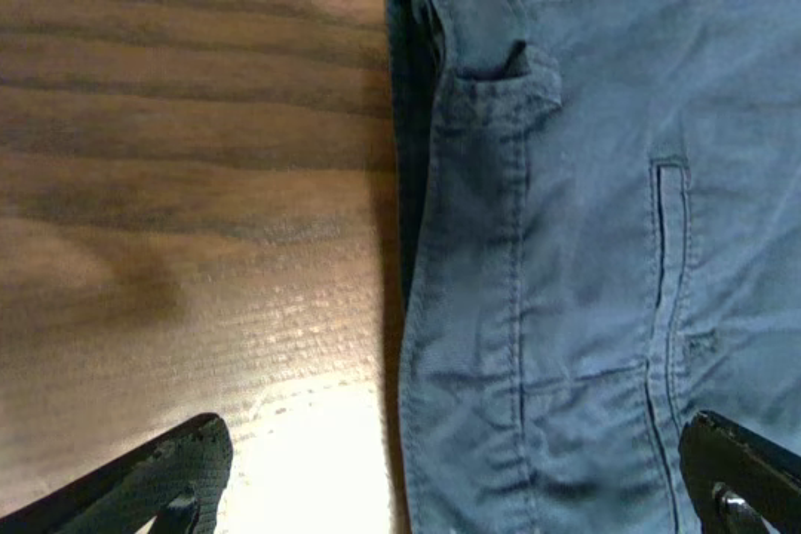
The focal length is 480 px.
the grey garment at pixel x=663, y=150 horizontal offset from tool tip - Right by 7.5 cm.
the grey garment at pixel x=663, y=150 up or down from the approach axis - Up.
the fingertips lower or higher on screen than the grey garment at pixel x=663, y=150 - Lower.
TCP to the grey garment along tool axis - 10.2 cm.
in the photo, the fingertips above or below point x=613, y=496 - Above.
